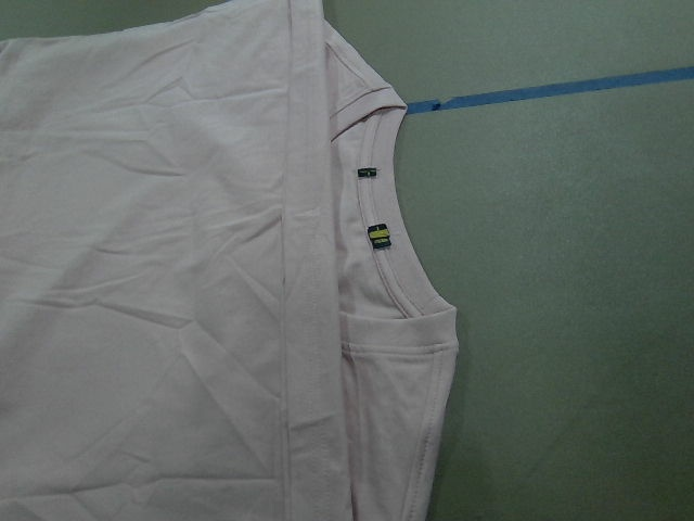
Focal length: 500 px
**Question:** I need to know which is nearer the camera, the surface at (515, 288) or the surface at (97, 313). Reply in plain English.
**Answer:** The surface at (515, 288) sits closer.

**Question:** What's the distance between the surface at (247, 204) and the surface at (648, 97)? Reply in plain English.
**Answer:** About 26.9 centimetres apart.

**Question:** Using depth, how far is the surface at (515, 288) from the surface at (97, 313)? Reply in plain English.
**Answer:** Somewhere around 25.9 centimetres.

